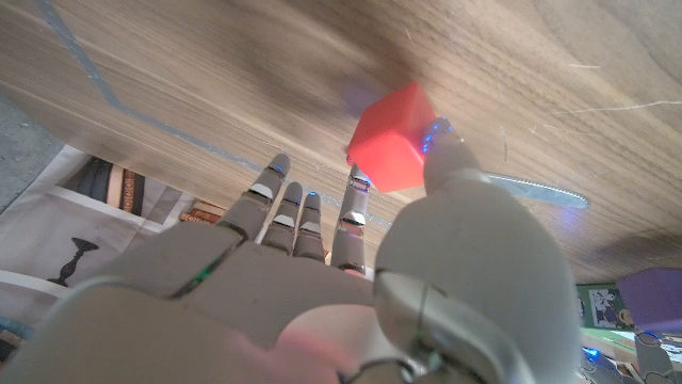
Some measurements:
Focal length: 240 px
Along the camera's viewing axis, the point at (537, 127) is 15.8 cm out.
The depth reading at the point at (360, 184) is 16.1 cm.
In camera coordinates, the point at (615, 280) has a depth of 29.7 cm.
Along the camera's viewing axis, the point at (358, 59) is 15.5 cm out.
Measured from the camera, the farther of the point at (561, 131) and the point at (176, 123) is the point at (176, 123).
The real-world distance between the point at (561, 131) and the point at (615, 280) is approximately 27.5 cm.
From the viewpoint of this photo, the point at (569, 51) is 12.0 cm away.
